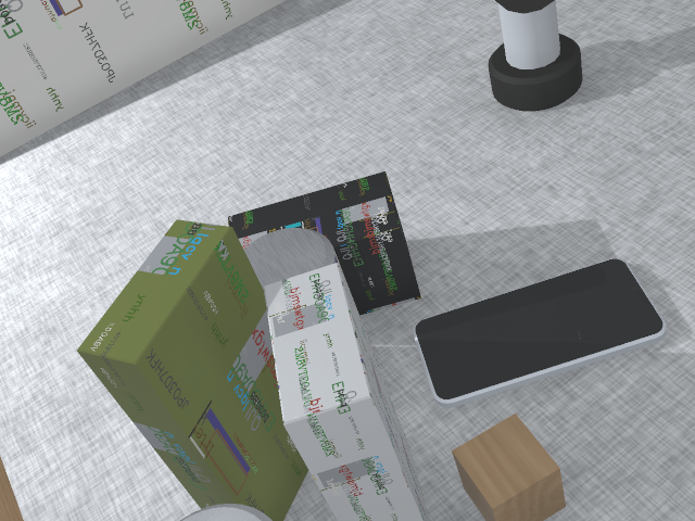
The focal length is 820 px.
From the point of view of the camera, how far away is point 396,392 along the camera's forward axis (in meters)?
0.552

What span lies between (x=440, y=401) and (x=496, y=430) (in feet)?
0.234

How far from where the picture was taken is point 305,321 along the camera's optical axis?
379mm

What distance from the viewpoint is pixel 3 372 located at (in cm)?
66.7

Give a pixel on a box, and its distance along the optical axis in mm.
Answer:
[339, 401], 342 mm

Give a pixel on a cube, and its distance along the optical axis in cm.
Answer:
[509,473], 44.2 cm

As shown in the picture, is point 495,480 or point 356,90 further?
point 356,90

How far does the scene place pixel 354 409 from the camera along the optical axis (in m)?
0.344

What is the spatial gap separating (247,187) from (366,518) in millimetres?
416

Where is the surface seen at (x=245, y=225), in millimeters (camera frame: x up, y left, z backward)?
(26, 74, -600)

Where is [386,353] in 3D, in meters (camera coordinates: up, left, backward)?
(-0.065, -0.027, -0.578)

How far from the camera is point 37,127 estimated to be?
0.920 metres

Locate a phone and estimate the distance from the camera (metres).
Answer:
(536, 332), 0.545 metres

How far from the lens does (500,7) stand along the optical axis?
2.261 feet

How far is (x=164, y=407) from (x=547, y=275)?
30.8cm

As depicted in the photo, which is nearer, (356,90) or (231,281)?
(231,281)

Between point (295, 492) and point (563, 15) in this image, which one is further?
point (563, 15)

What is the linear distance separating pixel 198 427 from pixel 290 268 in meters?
0.111

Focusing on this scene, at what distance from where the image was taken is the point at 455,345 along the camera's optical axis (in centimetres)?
55.6

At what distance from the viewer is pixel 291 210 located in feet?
1.964
